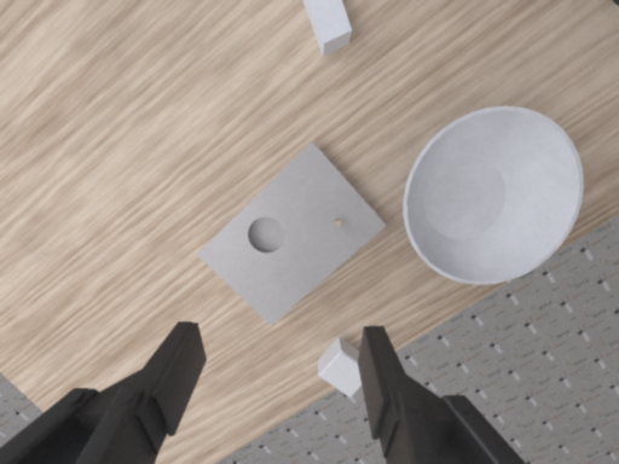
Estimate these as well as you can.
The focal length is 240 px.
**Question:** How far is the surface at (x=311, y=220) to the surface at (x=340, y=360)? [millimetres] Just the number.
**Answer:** 138

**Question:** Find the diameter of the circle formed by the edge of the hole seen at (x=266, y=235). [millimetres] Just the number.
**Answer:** 33

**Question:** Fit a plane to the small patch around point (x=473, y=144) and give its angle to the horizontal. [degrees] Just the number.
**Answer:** 41

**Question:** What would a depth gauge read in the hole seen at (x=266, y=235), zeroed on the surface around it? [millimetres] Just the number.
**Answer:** 11

